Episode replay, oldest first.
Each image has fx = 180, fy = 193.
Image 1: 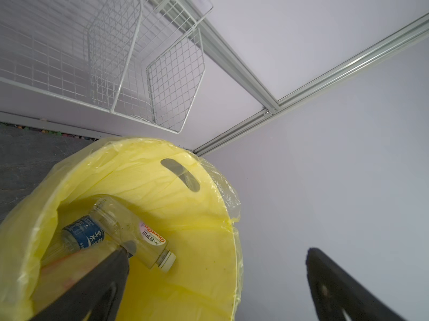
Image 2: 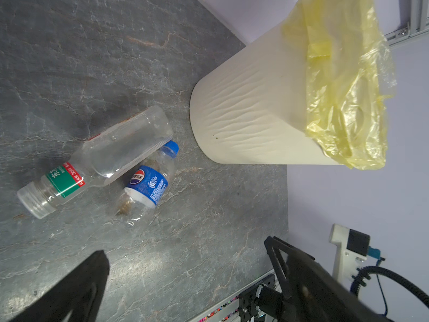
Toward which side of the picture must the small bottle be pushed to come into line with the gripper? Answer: right
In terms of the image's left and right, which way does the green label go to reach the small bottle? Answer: right
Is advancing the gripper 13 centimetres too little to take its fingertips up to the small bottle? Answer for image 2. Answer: yes
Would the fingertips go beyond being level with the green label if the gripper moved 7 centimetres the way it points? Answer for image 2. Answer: no
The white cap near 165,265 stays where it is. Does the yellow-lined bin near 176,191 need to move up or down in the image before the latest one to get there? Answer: down
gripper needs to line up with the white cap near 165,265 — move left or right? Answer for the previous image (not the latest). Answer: left
